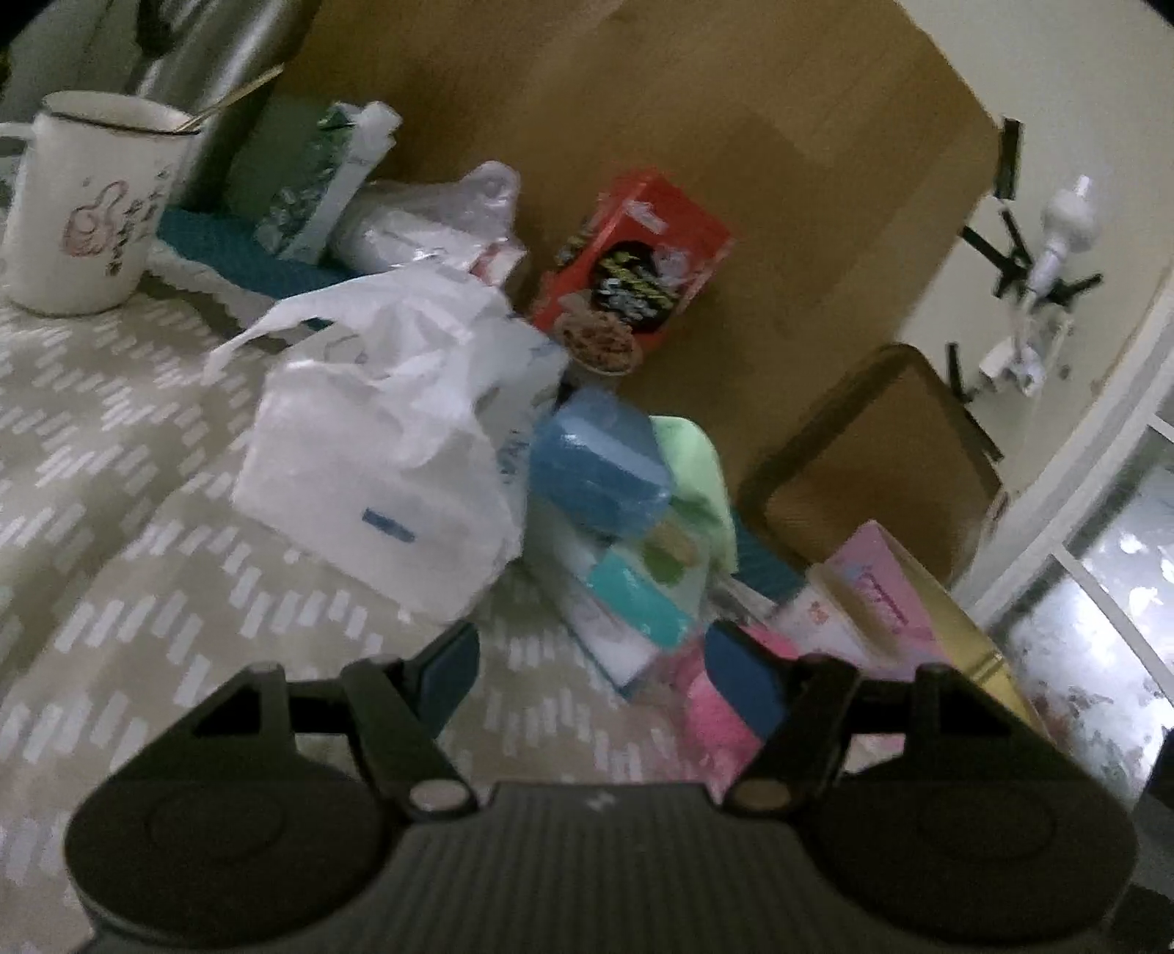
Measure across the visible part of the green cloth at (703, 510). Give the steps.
True size ~ 7.9 cm
Opposite edges: (679, 417), (720, 571)
Size in pixels = sqrt((720 - 679)**2 + (571 - 417)**2) = 159 px
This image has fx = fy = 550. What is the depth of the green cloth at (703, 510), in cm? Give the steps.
Distance = focal length * true size / size in pixels = 550 * 7.9 / 159 = 27.3 cm
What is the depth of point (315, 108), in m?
0.26
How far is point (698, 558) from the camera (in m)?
0.22
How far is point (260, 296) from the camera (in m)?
0.23
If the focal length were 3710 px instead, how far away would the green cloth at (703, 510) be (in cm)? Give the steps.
Distance = focal length * true size / size in pixels = 3710 * 7.9 / 159 = 184.3 cm
